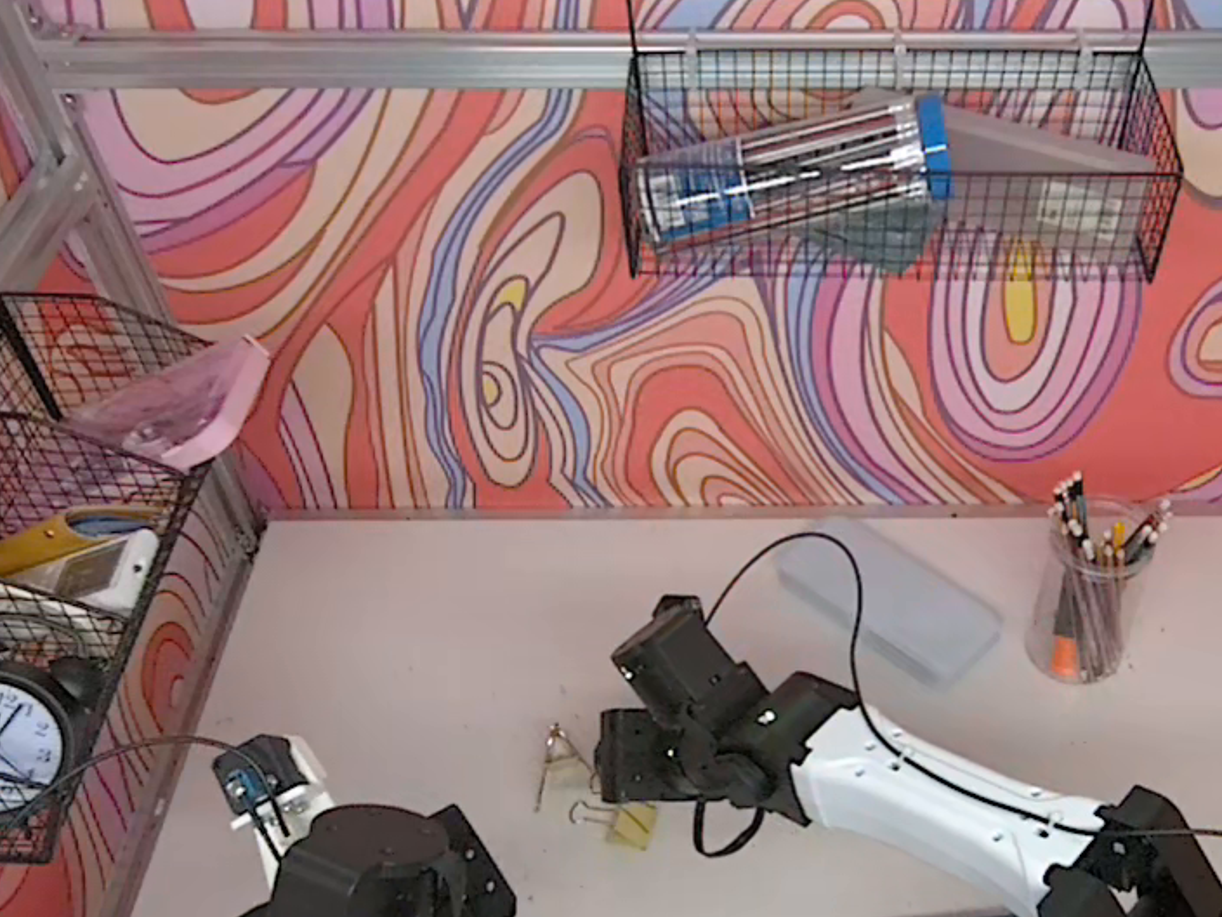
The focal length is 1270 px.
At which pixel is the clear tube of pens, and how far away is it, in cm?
(900, 146), 79.8 cm
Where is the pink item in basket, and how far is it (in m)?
(183, 407), 0.789 m
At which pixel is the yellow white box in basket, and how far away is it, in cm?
(101, 553), 75.9 cm
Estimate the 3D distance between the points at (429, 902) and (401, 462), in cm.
77.1
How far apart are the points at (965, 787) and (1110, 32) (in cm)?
58.4
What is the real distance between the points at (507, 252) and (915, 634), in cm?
47.0
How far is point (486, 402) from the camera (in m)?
1.173
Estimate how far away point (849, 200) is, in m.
0.813
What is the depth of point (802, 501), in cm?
126.6
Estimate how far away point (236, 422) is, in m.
0.789
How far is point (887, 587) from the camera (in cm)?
116.2
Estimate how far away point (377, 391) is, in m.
1.157
